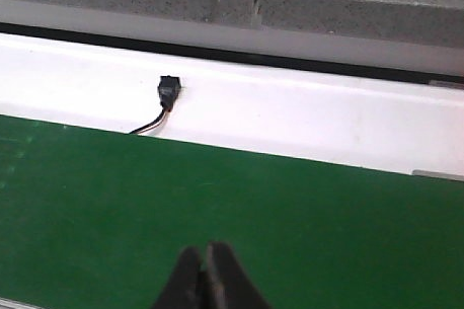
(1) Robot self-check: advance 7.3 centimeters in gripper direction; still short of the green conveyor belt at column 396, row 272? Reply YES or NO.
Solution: YES
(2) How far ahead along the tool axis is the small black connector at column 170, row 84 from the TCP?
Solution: 39.9 centimeters
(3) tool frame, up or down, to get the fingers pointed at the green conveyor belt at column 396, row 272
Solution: down
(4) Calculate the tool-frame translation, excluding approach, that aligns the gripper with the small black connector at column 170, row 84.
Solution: 3.6 centimeters left / 4.6 centimeters down
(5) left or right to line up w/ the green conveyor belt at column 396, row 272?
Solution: right
